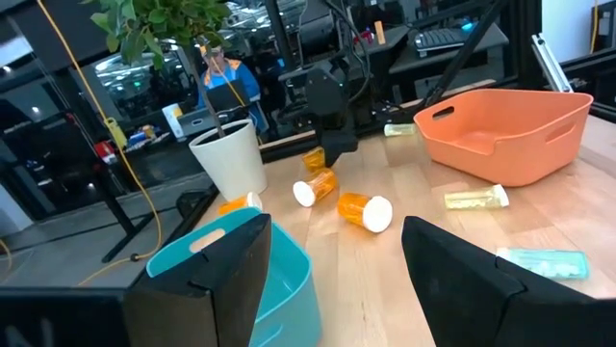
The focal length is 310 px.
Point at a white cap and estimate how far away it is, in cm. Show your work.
Pixel: (377, 217)
Opposite edges: (377, 196), (377, 231)
Size in pixels = 231 − 196 = 35 px
Actual size ≈ 4.7 cm
Distance = focal length × actual size / size in pixels = 310 × 4.7 / 35 = 41.6 cm
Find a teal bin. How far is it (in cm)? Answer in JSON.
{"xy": [287, 324], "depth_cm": 25.2}
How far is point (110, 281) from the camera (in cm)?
211.0
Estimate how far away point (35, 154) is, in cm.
286.2
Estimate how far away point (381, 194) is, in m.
0.51
